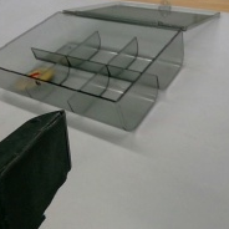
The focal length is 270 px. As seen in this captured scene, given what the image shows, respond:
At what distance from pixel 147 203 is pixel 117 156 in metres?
0.051

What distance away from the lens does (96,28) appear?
1.149 ft

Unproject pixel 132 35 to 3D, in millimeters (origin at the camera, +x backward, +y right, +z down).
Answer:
(-322, 22, -95)

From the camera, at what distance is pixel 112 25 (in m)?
0.332

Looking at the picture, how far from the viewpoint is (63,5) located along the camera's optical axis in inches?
20.23

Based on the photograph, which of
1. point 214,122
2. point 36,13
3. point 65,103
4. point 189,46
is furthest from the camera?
point 36,13

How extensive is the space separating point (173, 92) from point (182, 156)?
0.264 ft

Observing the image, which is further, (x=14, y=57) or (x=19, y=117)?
(x=14, y=57)

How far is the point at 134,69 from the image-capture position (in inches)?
12.35

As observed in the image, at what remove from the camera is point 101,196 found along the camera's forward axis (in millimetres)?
209

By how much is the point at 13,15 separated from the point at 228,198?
1.622ft

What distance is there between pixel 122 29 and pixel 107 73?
67mm

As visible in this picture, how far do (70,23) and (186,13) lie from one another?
168 mm

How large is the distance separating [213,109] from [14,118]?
20.2 cm

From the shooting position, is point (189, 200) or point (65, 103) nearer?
point (189, 200)

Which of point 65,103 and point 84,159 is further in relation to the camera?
point 65,103

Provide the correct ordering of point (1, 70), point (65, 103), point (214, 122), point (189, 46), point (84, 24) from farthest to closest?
point (84, 24) → point (189, 46) → point (1, 70) → point (65, 103) → point (214, 122)

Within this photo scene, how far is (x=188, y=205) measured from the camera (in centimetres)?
18.5

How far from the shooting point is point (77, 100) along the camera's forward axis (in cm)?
24.8

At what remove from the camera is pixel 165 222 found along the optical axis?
0.181 metres

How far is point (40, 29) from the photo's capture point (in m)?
0.354

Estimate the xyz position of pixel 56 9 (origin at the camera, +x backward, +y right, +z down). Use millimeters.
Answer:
(-507, -102, -190)

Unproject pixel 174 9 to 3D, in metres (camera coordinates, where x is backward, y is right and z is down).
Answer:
(-0.404, 0.093, -0.163)
